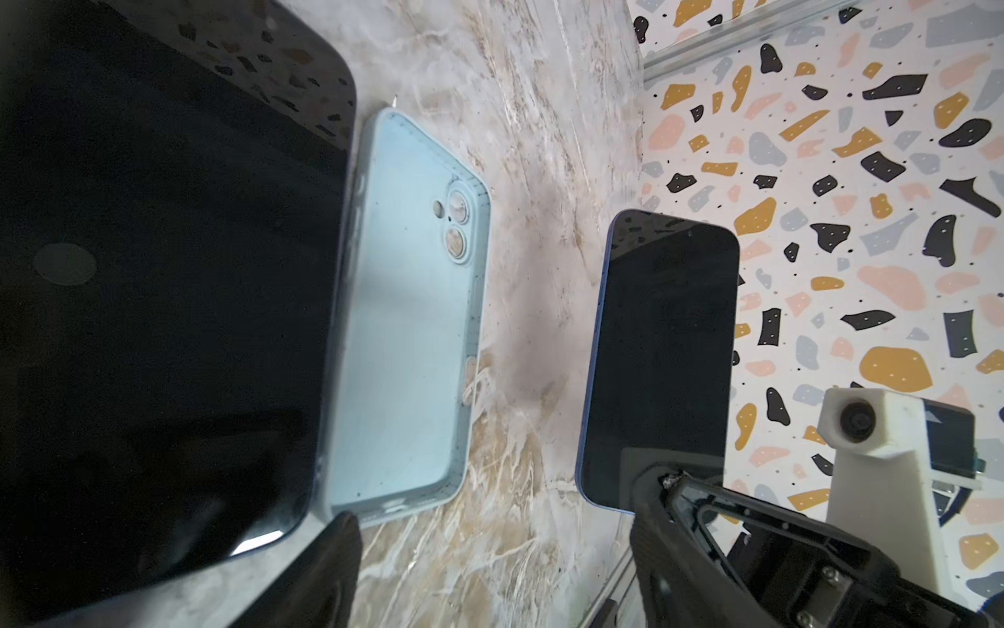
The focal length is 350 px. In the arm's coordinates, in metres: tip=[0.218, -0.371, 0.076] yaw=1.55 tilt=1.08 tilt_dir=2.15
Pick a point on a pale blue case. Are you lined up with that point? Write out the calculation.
Pale blue case: at (395, 443)
Spot straight below the gripper: (345, 488)
Error right in the image ~ 0.023 m
Error up in the image ~ 0.009 m
Image right, in the arm's axes = (cos(yaw), sin(yaw)) = (cos(1.55), sin(1.55)) = (0.021, 1.000)
Image up, in the arm's axes = (-sin(yaw), cos(yaw)) = (-1.000, 0.021)
Move = error right * image right + error up * image up = 0.023 * (0.021, 1.000) + 0.009 * (-1.000, 0.021) = (-0.009, 0.023) m
Target = tip + move = (0.218, -0.371) + (-0.009, 0.023) = (0.209, -0.348) m
Distance to move = sqrt((-0.009)**2 + 0.023**2) = 0.025 m
Lined up (within 0.02 m)? 0.025 >= 0.02, so no
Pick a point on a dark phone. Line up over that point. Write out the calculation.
Dark phone: at (660, 369)
Spot straight below the gripper: (345, 488)
Error right in the image ~ 0.116 m
Error up in the image ~ 0.036 m
Image right, in the arm's axes = (cos(yaw), sin(yaw)) = (cos(1.55), sin(1.55)) = (0.021, 1.000)
Image up, in the arm's axes = (-sin(yaw), cos(yaw)) = (-1.000, 0.021)
Move = error right * image right + error up * image up = 0.116 * (0.021, 1.000) + 0.036 * (-1.000, 0.021) = (-0.034, 0.117) m
Target = tip + move = (0.218, -0.371) + (-0.034, 0.117) = (0.184, -0.254) m
Distance to move = sqrt((-0.034)**2 + 0.117**2) = 0.122 m
Lined up before moving (within 0.02 m)? 0.122 >= 0.02, so no
